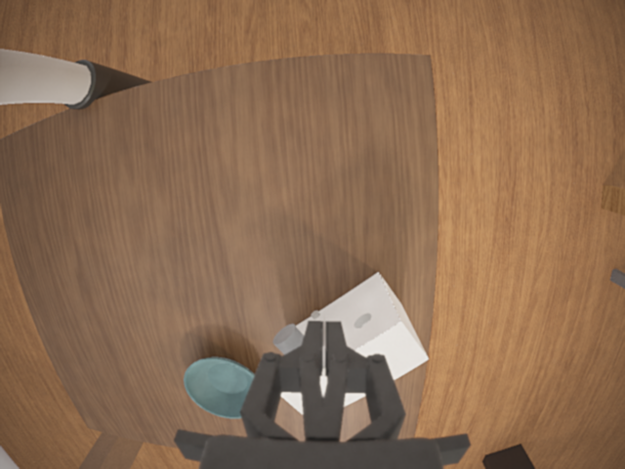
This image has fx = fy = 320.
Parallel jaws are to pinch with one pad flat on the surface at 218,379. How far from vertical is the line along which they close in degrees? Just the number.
0
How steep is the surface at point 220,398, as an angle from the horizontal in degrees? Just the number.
37
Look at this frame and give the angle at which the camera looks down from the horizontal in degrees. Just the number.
75
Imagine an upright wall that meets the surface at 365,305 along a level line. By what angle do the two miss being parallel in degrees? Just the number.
0
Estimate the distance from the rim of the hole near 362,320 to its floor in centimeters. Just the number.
1.3
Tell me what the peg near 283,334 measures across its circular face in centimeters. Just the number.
4.0
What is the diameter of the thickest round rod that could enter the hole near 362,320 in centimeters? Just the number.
2.8
